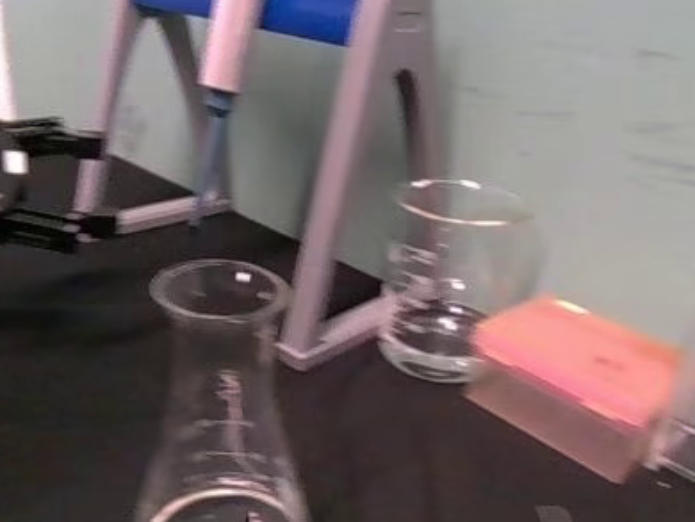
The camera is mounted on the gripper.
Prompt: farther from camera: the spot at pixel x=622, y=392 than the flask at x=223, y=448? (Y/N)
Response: Y

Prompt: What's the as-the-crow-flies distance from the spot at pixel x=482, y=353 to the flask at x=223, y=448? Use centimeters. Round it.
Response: Roughly 23 cm.

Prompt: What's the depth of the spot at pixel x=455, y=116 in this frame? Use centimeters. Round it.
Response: Depth: 53 cm.

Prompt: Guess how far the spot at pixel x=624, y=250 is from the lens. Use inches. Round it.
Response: It's roughly 18 in from the lens.

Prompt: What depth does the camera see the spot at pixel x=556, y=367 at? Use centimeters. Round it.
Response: I'd say 40 cm.

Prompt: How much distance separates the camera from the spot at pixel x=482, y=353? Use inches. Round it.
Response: Roughly 17 in.

